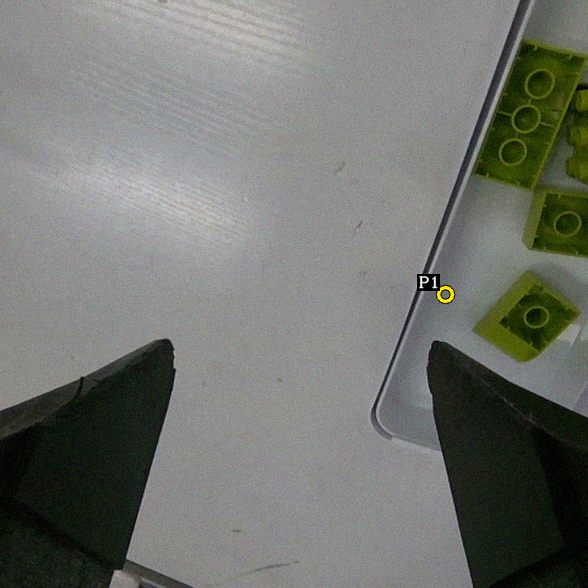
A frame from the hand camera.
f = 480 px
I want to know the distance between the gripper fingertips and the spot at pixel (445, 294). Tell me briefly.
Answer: The distance from the fingertips to the spot at pixel (445, 294) is 16 cm.
